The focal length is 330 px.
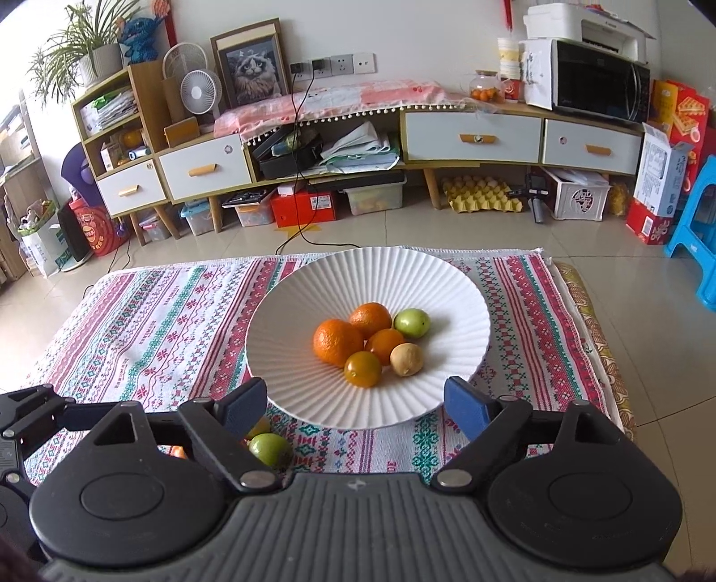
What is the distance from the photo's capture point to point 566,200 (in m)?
1.010

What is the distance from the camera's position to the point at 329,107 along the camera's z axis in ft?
3.095

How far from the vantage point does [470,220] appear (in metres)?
1.111

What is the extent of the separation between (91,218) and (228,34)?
1.090 meters

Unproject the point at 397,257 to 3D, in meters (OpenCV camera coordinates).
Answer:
(0.044, -0.050, 0.350)

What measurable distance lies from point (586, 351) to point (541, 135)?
97.9cm

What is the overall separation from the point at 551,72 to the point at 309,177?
36.00 inches

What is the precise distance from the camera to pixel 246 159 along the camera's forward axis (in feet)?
3.445

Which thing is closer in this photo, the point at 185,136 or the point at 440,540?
the point at 440,540

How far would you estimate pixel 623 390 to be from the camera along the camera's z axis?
0.730 ft

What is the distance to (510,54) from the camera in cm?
88.3

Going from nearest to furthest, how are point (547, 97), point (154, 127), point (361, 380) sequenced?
point (361, 380)
point (547, 97)
point (154, 127)

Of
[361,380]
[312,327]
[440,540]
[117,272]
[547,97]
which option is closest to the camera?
[440,540]

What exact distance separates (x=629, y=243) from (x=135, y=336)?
145.4 cm

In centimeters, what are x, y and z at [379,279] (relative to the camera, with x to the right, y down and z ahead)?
(2.5, -2.6, 34.7)

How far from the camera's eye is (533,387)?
0.811ft

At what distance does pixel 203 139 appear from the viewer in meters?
1.003

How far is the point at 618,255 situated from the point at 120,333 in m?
1.355

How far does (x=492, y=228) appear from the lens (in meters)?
1.056

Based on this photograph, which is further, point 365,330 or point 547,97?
point 547,97

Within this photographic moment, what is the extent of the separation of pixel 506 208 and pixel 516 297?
0.957 meters

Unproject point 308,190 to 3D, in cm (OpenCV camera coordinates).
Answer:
(-16.5, -39.6, 111.1)

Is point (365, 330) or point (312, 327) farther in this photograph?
point (312, 327)
